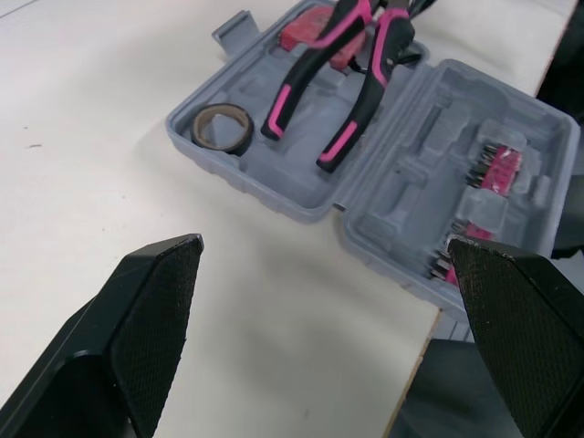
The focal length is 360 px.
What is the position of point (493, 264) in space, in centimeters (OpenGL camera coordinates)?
(4.5, -1.0, -8.0)

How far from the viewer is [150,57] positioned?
11.52 inches

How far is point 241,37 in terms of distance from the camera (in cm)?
27.4

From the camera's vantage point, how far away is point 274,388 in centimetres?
18.3

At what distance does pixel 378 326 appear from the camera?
202 mm

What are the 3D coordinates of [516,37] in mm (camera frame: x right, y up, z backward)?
(227, 184, -358)

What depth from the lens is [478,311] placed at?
87 mm

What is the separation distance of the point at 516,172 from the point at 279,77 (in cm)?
18.8

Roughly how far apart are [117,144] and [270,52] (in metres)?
0.140

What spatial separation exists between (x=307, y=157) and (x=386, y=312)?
0.112 meters

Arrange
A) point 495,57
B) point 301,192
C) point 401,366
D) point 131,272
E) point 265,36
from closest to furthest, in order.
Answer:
1. point 131,272
2. point 401,366
3. point 301,192
4. point 265,36
5. point 495,57

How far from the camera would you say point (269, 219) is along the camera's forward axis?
226mm

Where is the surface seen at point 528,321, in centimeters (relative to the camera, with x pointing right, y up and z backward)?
(4.6, -2.0, -6.8)

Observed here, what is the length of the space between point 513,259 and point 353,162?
0.559 feet

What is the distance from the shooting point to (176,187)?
0.760ft

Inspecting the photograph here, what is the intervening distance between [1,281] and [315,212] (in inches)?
7.00

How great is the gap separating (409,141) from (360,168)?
0.048 meters

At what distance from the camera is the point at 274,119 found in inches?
8.31

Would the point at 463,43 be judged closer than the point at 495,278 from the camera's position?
No

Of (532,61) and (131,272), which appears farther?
(532,61)

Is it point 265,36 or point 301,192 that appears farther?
point 265,36

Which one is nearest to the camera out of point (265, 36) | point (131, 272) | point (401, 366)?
point (131, 272)

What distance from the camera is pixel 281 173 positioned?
0.774 ft
